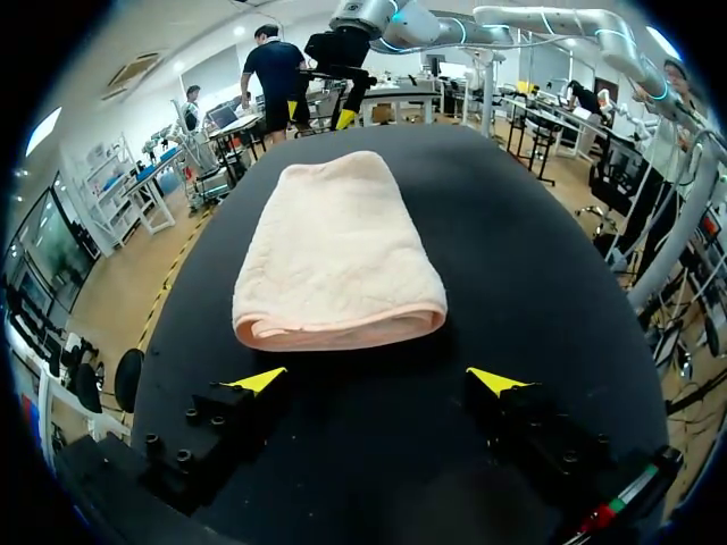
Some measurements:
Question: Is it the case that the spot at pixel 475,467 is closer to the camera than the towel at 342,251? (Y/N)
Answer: Y

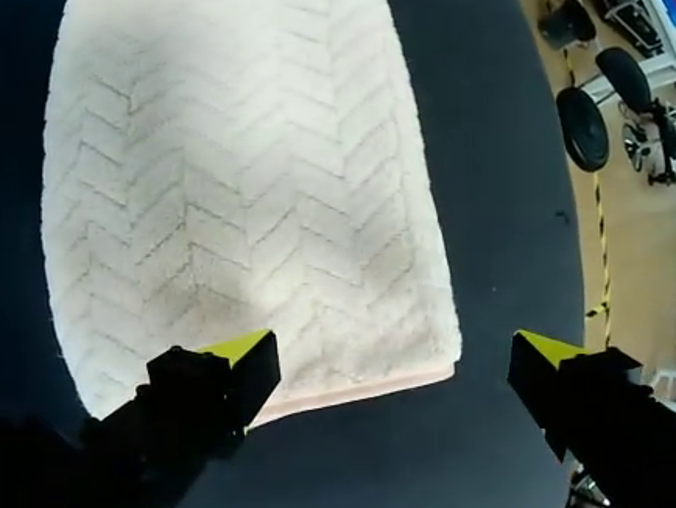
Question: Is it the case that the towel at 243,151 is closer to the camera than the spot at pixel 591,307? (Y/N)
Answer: Y

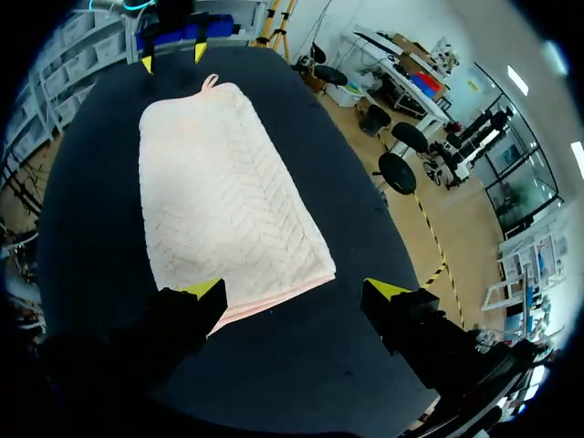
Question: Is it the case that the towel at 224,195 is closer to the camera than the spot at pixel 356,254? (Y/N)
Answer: Y

